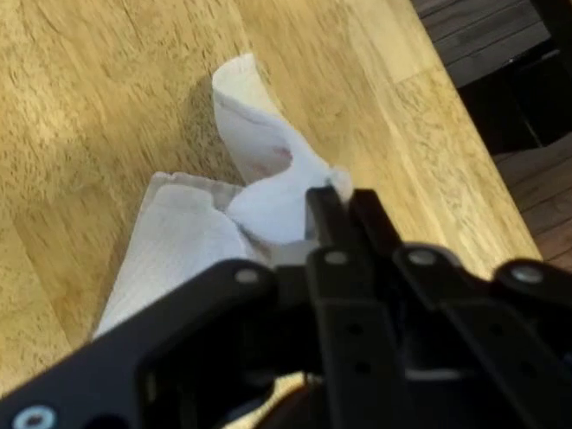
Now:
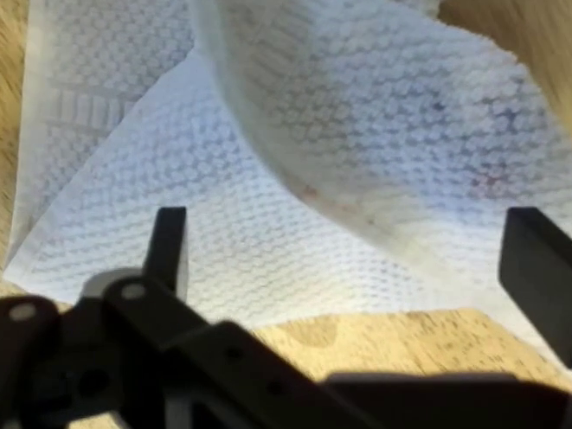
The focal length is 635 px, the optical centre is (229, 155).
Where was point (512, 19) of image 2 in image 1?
hidden
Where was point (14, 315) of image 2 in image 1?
on the gripper
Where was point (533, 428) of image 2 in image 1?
on the gripper
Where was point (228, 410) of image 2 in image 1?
on the gripper
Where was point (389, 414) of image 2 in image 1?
on the gripper
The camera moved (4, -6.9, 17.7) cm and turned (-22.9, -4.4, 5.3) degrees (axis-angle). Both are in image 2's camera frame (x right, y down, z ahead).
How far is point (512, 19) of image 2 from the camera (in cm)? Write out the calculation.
Same point in image 1: hidden, so can't triangulate
Estimated depth ~ 21.4 cm
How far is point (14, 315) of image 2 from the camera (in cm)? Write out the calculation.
Same point in image 1: it moves with the camera, so can't triangulate
Estimated depth ~ 10.7 cm
